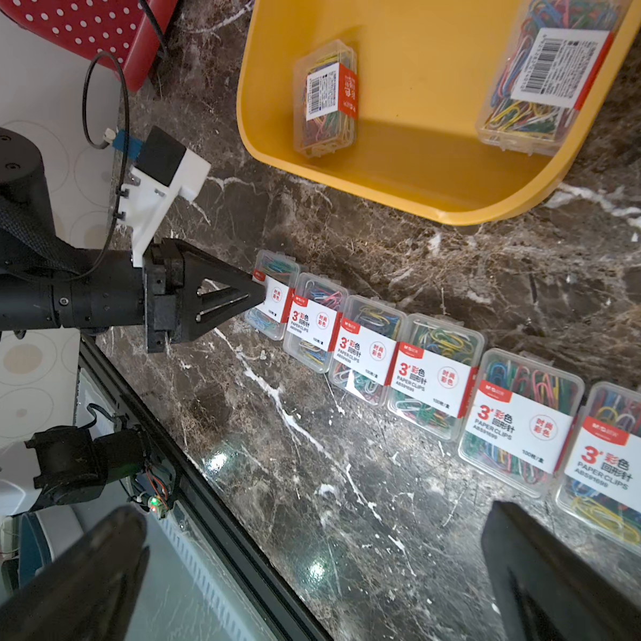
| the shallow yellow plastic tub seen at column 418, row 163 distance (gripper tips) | 23.5 cm |
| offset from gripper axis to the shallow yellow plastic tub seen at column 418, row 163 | right 7.2 cm; up 6.6 cm |
